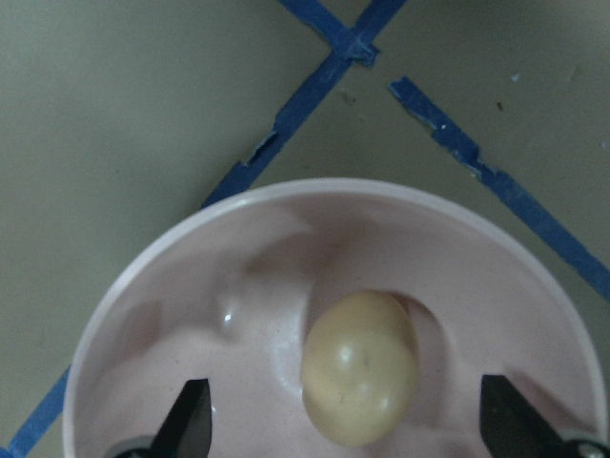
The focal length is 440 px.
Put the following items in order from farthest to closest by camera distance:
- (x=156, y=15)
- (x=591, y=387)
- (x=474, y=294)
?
(x=156, y=15) > (x=474, y=294) > (x=591, y=387)

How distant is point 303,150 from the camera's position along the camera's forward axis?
0.580ft

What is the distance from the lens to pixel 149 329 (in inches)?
5.53

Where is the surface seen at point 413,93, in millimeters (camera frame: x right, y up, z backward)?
(41, 54, -174)

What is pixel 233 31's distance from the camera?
169mm

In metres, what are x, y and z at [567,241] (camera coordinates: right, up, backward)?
(0.109, -0.005, -0.184)

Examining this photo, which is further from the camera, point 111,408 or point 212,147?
point 212,147

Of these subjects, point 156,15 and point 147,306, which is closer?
point 147,306

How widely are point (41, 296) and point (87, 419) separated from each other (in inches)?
3.33

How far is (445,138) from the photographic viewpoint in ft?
0.580

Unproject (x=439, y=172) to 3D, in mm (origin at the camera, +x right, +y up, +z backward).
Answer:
(54, 24, -179)

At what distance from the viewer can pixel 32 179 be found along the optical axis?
17.8 cm

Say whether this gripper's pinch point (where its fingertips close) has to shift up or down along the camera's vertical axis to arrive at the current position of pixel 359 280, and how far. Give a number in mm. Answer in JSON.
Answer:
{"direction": "up", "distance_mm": 38}

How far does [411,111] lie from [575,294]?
105mm

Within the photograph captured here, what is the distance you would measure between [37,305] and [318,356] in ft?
0.406

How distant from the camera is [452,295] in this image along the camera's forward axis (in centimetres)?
16.0

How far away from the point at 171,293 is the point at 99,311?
0.100ft

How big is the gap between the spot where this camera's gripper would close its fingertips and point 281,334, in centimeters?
3.4

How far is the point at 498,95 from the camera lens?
174mm

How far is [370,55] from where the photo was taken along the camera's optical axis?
0.561 feet

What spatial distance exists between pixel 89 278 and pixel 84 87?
0.077 m

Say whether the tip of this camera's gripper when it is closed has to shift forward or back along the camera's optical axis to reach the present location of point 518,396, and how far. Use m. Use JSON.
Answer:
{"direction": "back", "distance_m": 0.031}

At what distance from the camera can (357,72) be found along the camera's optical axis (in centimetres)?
17.2

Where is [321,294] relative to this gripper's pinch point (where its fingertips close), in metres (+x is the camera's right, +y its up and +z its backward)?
(-0.007, 0.032, -0.019)

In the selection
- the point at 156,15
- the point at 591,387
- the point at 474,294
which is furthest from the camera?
the point at 156,15

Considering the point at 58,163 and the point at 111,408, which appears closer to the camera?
the point at 111,408

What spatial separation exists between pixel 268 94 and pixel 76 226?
3.75 inches
